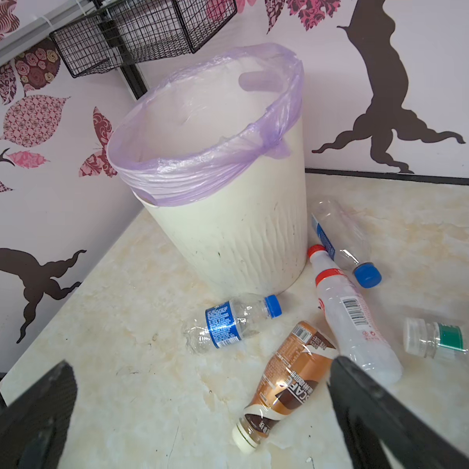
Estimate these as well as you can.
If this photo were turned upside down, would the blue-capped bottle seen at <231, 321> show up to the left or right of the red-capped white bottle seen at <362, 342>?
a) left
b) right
b) right
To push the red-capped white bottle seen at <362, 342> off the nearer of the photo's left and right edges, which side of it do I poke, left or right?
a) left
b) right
a) left
